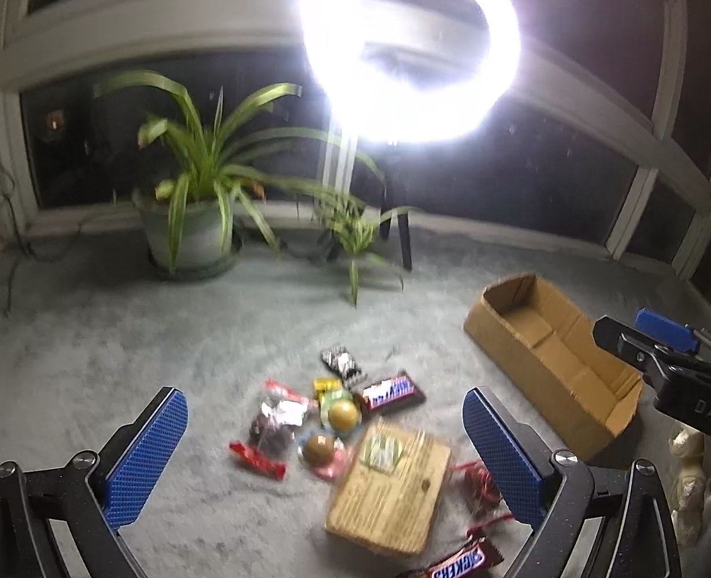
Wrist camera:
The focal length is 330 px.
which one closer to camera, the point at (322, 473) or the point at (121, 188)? the point at (322, 473)
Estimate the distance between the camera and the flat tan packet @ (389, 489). 21.9 centimetres
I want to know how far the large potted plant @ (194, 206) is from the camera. 34.8 centimetres
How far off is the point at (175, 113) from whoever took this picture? 44.0 centimetres
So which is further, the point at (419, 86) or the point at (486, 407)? the point at (419, 86)
